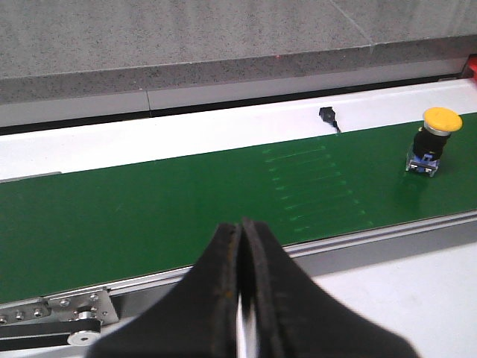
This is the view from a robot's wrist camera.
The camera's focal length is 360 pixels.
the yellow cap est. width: 3.6 cm.
